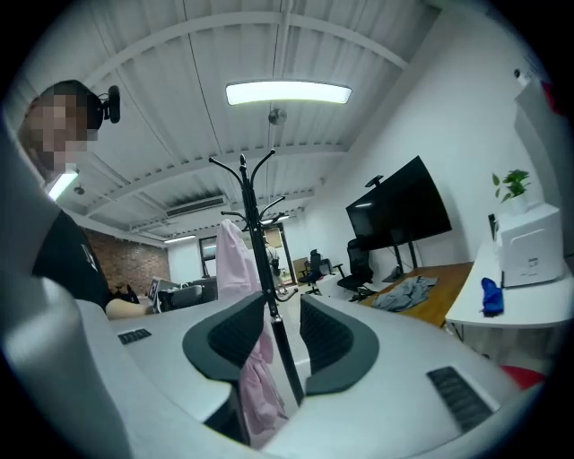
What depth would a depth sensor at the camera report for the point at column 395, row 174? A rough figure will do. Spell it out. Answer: Four feet
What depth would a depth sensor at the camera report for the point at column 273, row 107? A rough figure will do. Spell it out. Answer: Four feet
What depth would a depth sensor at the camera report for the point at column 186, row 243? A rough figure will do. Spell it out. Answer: Fourteen feet
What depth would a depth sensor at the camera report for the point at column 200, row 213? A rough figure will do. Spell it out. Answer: Ten feet
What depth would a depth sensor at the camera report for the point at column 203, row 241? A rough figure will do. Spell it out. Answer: Fifteen feet
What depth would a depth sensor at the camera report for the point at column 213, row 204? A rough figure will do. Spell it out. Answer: Nine feet
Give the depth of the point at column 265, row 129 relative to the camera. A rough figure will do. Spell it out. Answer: Five feet
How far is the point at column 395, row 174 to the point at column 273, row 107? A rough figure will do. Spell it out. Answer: Five feet
